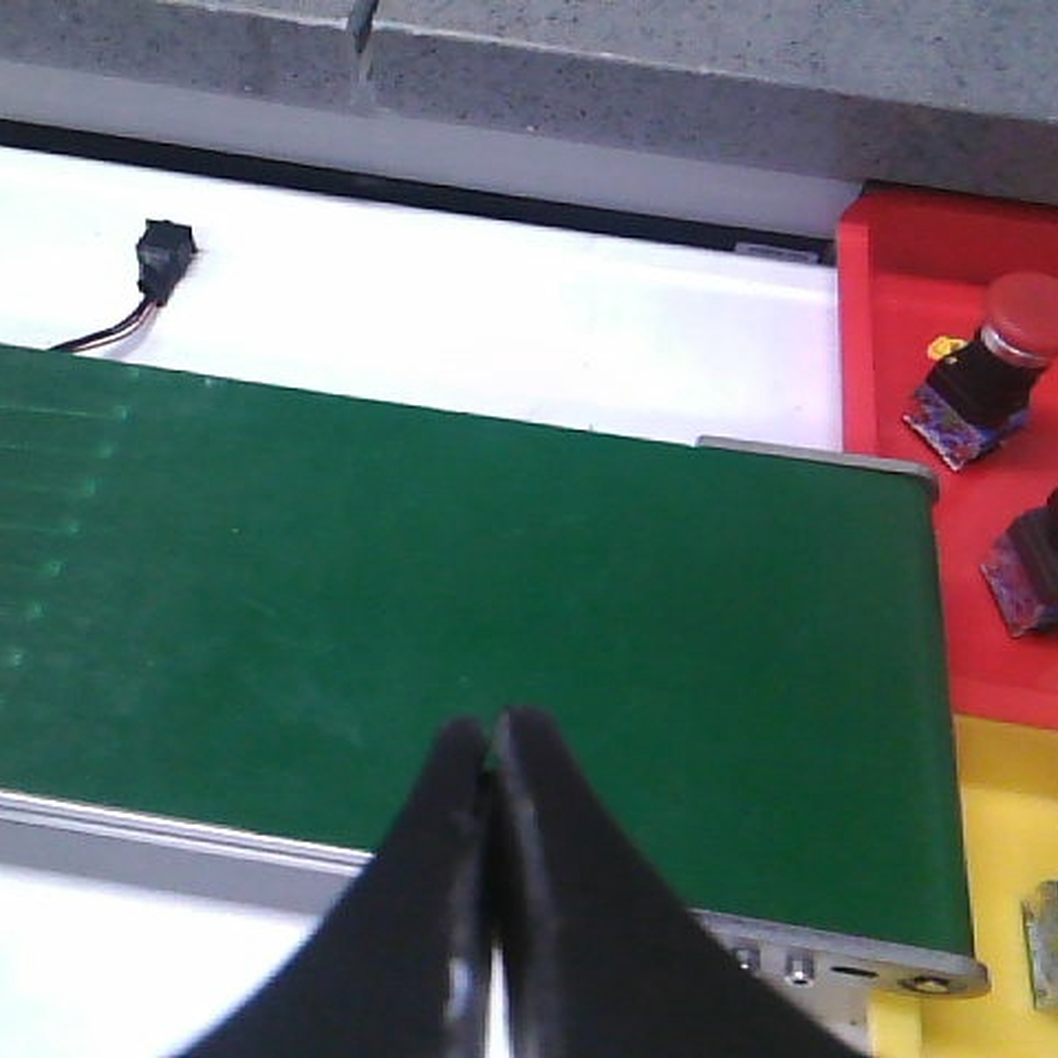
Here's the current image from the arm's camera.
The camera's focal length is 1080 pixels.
physical length of the small black connector at pixel 166,247 (mm) = 39
proximity winner the red tray at pixel 920,252 vs the yellow tray at pixel 1048,794 = yellow tray
Distance (the yellow tray at pixel 1048,794, the small black connector at pixel 166,247) (mm) = 406
